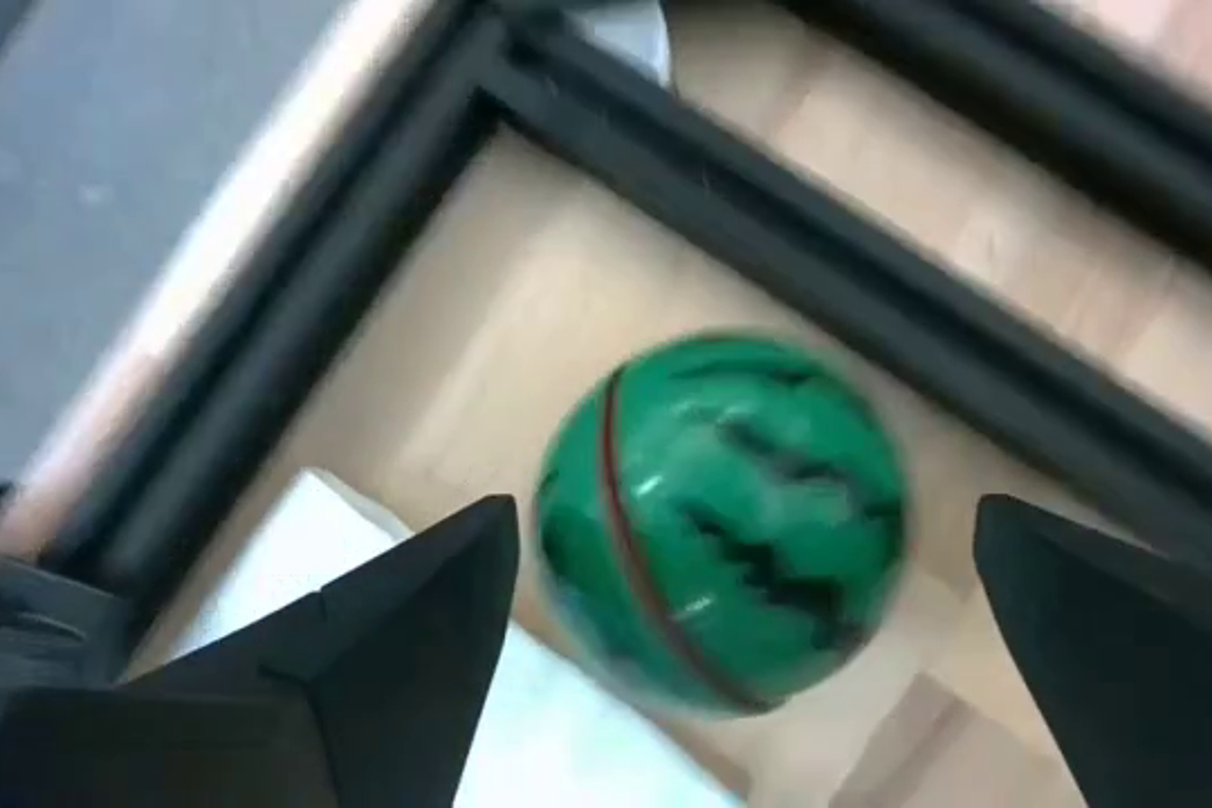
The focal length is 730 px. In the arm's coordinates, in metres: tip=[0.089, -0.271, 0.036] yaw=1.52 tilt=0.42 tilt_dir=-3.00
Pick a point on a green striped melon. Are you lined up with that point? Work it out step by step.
Green striped melon: pixel (721, 521)
Where the gripper would land: (769, 527)
Error right in the image ≈ -0.006 m
Error up in the image ≈ 0.002 m
Image right, in the arm's axes = (cos(yaw), sin(yaw)) = (cos(1.52), sin(1.52)) = (0.051, 0.999)
Image up, in the arm's axes = (-sin(yaw), cos(yaw)) = (-0.999, 0.051)
Move = error right × image right + error up × image up = -0.006 × (0.051, 0.999) + 0.002 × (-0.999, 0.051) = (-0.002, -0.006) m
Goal = tip + move = (0.089, -0.271) + (-0.002, -0.006) = (0.087, -0.277) m
Length of the move = √((-0.002)² + (-0.006)²) = 0.006 m
Lined up (within 0.02 m)? 0.006 < 0.02, so yes
